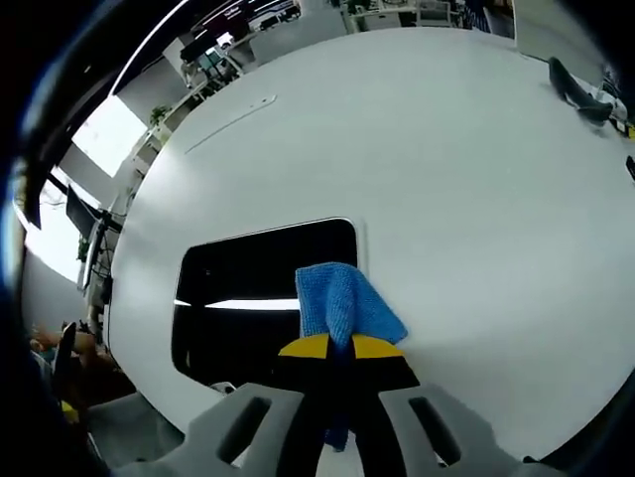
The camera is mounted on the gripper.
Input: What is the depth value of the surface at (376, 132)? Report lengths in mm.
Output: about 203 mm
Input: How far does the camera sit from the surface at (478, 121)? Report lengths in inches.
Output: about 6.5 in
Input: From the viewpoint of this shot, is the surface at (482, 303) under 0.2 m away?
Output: yes
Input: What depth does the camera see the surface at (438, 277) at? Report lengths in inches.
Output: about 5.0 in
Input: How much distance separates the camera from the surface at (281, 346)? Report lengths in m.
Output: about 0.137 m
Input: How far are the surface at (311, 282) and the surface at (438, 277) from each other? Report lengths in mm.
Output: about 85 mm
